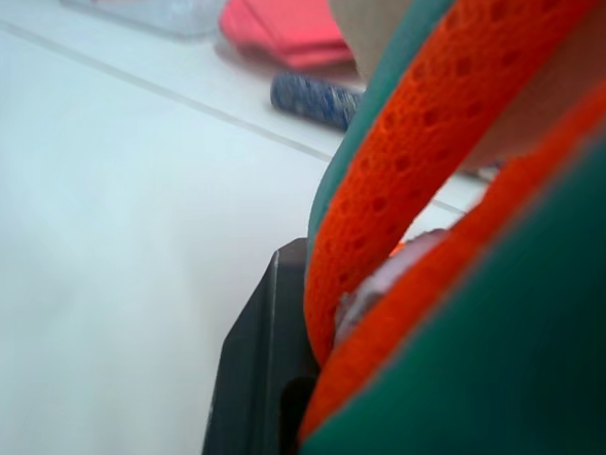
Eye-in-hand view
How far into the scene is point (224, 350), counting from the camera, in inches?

Approx. 2.6 in.

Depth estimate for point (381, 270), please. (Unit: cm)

Approx. 6.1 cm.

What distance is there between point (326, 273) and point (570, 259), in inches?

Approx. 1.2 in.

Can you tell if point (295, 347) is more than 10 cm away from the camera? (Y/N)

N.

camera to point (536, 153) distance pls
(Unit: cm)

Approx. 5.3 cm.

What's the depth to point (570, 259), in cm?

Approx. 4.9 cm.

